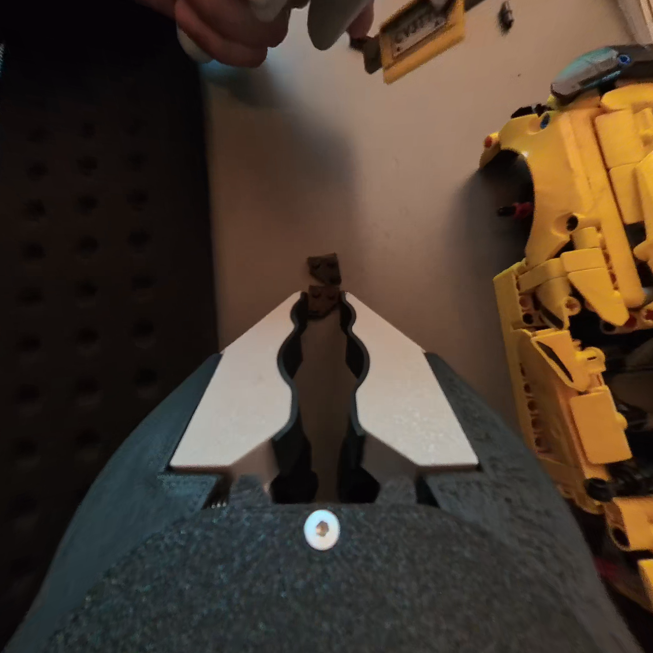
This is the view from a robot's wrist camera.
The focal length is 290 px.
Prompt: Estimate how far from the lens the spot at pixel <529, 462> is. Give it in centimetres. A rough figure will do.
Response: 6 cm.

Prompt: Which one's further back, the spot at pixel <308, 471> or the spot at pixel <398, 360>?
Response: The spot at pixel <308, 471>.

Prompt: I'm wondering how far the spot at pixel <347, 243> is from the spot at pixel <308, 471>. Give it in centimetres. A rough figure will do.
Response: 12 cm.

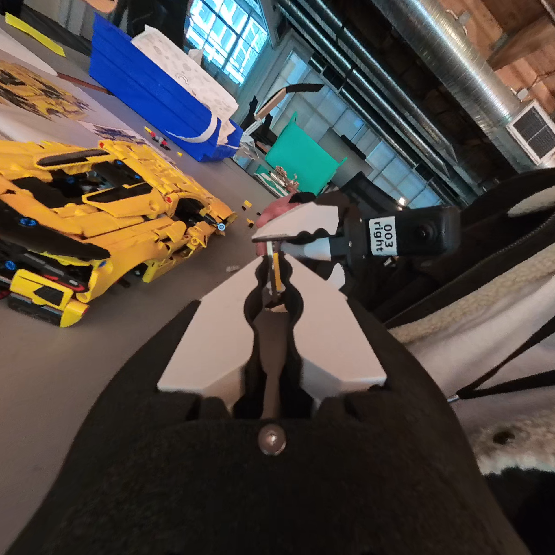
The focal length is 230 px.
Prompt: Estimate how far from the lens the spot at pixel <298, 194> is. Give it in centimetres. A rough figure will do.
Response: 24 cm.

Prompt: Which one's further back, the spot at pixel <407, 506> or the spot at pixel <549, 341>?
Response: The spot at pixel <549, 341>.

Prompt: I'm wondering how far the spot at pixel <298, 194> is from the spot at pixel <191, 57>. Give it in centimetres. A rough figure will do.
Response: 62 cm.

